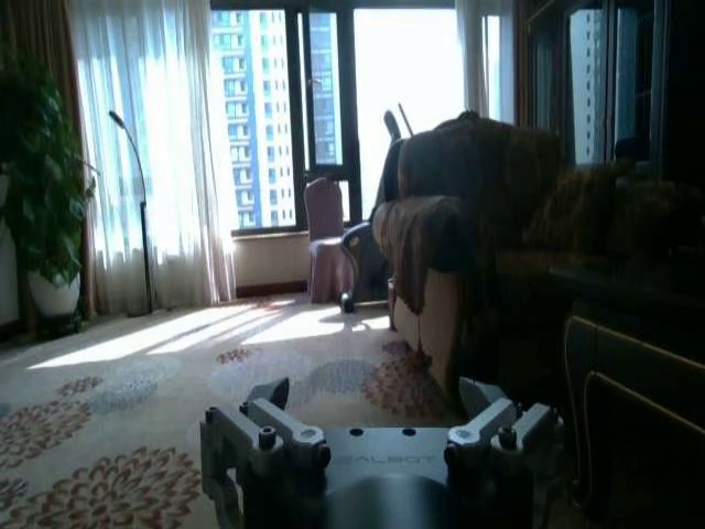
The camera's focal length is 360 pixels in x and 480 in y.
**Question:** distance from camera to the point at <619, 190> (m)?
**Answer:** 1.573 meters

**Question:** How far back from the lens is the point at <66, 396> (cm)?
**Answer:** 187.1 centimeters

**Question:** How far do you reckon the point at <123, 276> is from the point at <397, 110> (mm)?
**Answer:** 2842 millimeters

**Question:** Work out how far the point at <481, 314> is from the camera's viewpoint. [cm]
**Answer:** 136.9 centimeters

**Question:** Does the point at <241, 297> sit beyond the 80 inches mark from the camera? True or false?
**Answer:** true

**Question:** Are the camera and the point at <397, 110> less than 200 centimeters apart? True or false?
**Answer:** false

